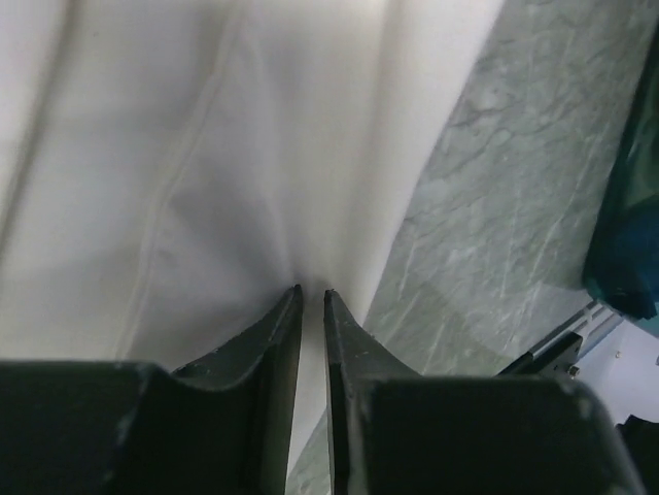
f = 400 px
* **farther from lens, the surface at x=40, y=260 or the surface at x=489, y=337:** The surface at x=489, y=337.
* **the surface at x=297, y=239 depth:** 0.143 m.
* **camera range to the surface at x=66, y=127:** 0.093 m.
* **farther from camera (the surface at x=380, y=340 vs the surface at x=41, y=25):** The surface at x=380, y=340.
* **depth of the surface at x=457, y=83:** 0.164 m.
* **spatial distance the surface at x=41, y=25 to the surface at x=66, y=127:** 0.021 m.
